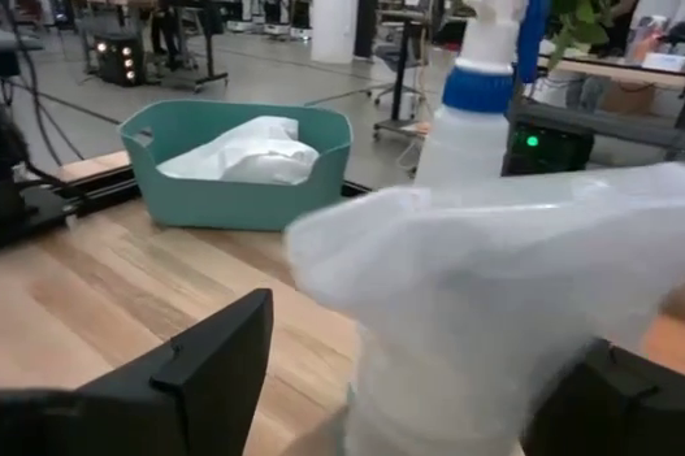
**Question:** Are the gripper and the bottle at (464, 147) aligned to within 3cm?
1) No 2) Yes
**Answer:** 1

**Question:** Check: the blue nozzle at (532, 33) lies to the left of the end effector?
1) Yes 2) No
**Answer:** 2

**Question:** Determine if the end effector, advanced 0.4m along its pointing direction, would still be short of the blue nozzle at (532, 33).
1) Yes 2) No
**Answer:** 2

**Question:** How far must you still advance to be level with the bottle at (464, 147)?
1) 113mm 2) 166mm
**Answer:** 1

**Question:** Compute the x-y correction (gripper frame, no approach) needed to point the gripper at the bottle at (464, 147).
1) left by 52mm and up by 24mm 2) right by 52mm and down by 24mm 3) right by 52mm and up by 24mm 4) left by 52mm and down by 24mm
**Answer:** 3

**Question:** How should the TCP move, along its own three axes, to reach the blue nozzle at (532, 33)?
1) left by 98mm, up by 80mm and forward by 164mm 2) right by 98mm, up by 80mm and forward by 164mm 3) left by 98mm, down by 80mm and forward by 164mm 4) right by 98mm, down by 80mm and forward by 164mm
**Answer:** 2

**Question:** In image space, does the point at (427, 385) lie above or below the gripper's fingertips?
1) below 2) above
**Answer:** 1

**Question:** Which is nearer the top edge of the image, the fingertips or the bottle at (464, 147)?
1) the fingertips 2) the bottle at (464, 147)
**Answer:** 2

